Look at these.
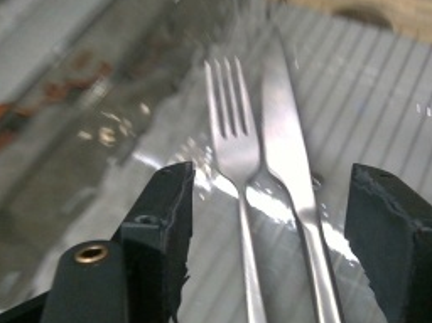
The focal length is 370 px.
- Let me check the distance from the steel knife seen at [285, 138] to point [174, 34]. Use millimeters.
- 109 mm
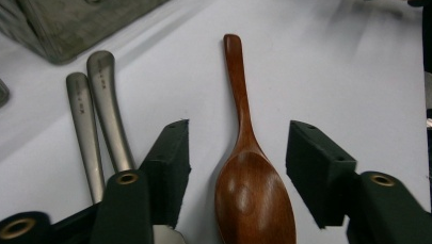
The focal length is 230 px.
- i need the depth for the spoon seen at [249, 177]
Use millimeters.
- 125 mm
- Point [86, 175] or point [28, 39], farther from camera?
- point [28, 39]
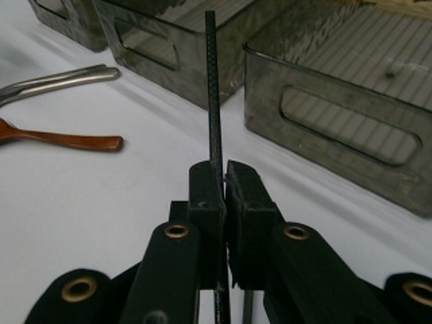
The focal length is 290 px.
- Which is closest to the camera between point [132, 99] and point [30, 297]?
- point [30, 297]
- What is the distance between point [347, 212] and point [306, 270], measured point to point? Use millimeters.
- 160 mm
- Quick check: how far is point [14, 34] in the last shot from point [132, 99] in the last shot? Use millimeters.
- 256 mm
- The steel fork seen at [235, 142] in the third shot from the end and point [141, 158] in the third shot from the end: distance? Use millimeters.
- 53 mm
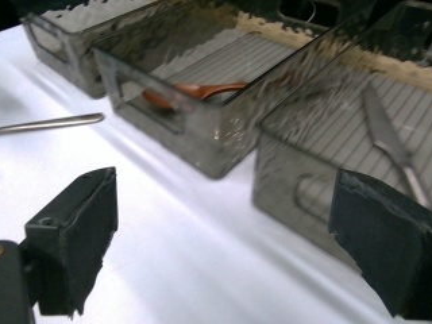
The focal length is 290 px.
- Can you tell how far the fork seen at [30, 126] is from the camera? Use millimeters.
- 286 mm
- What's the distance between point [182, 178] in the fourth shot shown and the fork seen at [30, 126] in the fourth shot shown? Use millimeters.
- 176 mm
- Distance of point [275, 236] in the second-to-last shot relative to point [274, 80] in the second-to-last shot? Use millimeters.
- 150 mm
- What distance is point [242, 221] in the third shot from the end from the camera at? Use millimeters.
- 114 mm
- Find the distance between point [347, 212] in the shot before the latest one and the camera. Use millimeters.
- 202 mm
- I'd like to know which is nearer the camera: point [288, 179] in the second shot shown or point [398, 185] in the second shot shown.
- point [398, 185] in the second shot shown
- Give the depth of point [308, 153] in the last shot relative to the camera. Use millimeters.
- 161 mm
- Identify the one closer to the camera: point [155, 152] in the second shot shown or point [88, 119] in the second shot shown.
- point [155, 152] in the second shot shown
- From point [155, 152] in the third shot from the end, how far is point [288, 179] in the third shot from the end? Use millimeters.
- 95 mm
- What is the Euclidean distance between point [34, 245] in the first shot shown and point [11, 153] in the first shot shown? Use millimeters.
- 65 mm
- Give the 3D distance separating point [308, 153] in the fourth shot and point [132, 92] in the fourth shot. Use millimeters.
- 160 mm
